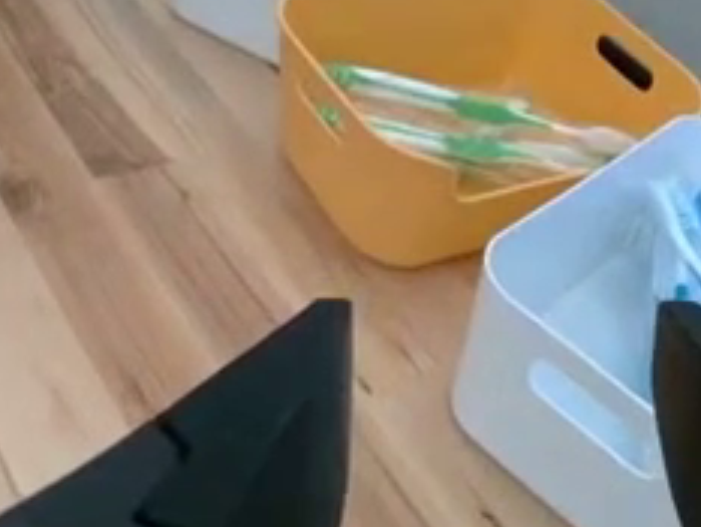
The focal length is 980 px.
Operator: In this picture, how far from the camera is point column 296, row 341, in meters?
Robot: 0.094m
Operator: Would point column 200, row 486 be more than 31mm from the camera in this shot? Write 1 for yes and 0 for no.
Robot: 1
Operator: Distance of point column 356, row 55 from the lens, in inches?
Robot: 20.4in
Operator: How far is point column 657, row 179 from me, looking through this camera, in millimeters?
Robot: 453mm
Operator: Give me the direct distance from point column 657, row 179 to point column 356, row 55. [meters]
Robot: 0.171m
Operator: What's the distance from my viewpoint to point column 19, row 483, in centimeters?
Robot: 35.1cm
